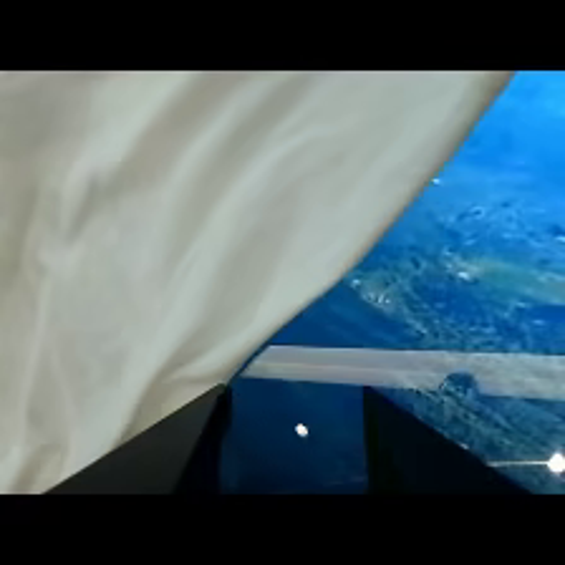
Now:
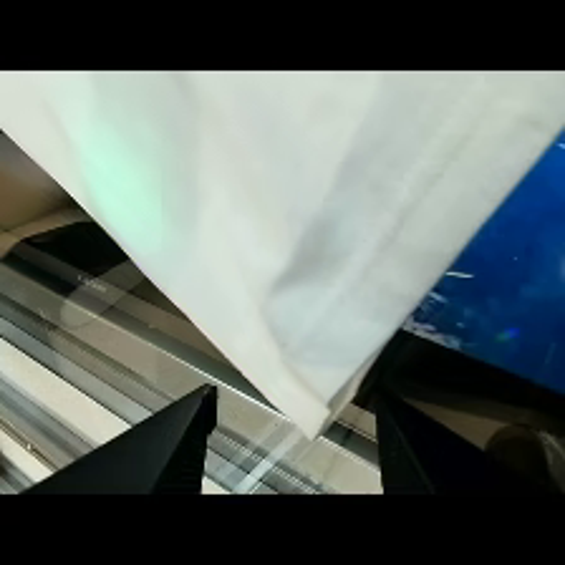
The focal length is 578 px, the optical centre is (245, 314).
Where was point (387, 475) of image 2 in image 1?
on the gripper
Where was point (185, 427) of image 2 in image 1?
on the gripper
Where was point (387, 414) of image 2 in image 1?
on the gripper
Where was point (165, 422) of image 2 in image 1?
on the gripper
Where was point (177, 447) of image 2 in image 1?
on the gripper
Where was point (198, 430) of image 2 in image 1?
on the gripper
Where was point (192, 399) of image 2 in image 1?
on the gripper
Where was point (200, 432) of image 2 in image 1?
on the gripper
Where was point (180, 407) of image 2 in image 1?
on the gripper
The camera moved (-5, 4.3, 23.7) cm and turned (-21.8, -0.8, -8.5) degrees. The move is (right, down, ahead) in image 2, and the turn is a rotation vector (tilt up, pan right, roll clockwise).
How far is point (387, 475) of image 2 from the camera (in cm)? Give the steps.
Match in image 1: it moves with the camera, so can't triangulate
Depth ≈ 15.0 cm
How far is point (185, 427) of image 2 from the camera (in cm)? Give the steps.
Match in image 1: it moves with the camera, so can't triangulate
Depth ≈ 13.3 cm
